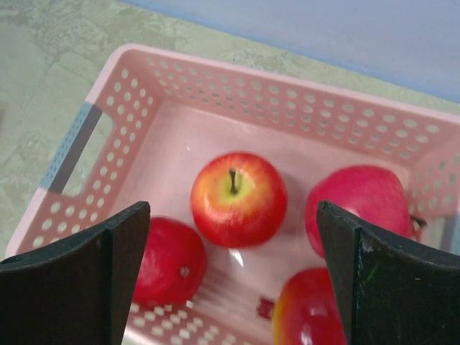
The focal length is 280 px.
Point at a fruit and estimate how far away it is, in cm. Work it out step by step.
Pixel: (238, 198)
Endpoints: (190, 200), (287, 200)
Apparent size = 287 - 190 = 97 px
Physical size ≈ 7.4 cm
Depth = focal length × physical size / apparent size = 280 × 7.4 / 97 = 21.4 cm
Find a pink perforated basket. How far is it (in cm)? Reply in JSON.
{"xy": [180, 109], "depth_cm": 31.5}
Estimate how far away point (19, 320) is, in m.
0.06
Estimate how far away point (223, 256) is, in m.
0.26
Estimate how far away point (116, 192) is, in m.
0.29
